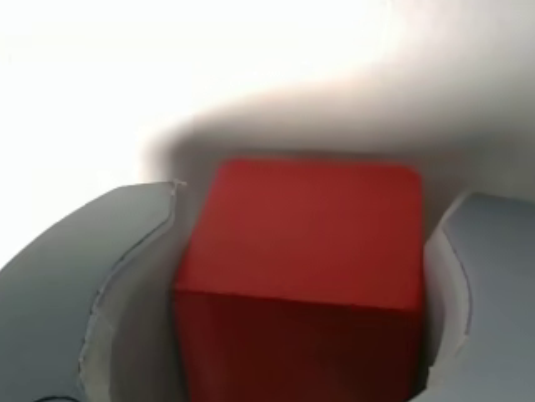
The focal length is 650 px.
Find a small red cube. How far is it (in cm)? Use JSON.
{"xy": [300, 289], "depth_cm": 10.1}
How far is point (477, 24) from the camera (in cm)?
11.3
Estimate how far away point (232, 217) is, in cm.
11.7
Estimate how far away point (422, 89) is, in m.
0.123
